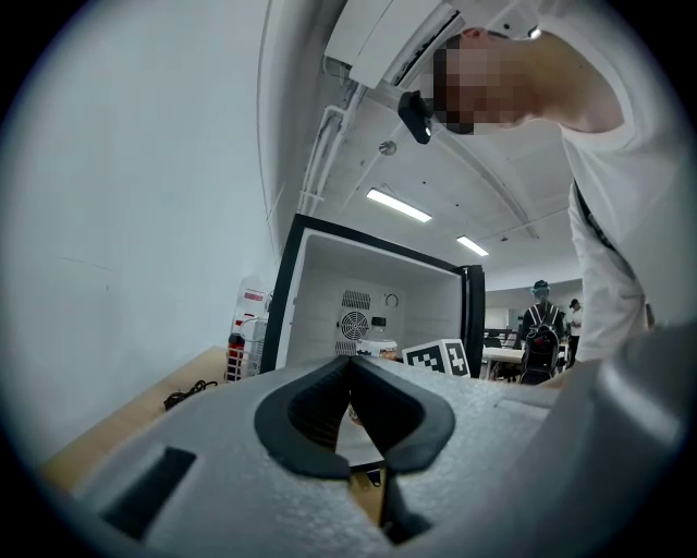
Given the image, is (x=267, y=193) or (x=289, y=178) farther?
(x=289, y=178)

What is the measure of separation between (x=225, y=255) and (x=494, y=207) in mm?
4600

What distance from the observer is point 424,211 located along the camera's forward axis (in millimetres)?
2523

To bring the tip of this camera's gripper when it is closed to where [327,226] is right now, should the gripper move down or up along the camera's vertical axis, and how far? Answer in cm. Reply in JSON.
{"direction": "up", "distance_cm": 13.9}

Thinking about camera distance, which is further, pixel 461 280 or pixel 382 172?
pixel 382 172

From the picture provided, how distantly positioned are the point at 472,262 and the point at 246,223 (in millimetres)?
6025

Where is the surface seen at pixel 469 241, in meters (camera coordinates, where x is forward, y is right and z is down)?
(2.999, 2.546, -0.742)

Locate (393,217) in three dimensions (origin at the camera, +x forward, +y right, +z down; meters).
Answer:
(4.021, 1.131, -1.519)

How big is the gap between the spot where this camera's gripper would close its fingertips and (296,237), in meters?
0.205

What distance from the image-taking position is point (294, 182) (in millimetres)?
2950

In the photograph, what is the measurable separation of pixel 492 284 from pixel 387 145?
5.168 meters

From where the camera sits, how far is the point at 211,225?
2.367 ft

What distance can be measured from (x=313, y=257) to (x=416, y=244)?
532.8 centimetres

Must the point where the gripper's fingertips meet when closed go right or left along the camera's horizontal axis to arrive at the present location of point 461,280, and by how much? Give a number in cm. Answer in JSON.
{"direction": "right", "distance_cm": 26.9}

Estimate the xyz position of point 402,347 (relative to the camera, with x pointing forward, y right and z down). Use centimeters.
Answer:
(50.2, 17.3, 23.3)

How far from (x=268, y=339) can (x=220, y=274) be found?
3.718ft

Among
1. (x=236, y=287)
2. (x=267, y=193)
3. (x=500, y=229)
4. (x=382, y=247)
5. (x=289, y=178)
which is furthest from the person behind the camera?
(x=500, y=229)

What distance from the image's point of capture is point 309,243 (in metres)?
0.294

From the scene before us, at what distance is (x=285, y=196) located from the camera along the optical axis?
9.013ft

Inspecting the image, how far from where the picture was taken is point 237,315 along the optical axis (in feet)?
4.938

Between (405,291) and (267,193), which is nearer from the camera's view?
(405,291)

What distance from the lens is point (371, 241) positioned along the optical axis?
0.297 metres

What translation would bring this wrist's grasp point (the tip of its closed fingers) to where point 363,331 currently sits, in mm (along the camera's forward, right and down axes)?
(364, 32, 112)

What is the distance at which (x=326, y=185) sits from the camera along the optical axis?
3.304m

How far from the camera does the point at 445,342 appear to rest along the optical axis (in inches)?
8.20

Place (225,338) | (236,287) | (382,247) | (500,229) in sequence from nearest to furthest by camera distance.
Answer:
(382,247) < (225,338) < (236,287) < (500,229)

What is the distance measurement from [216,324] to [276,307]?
1.263m
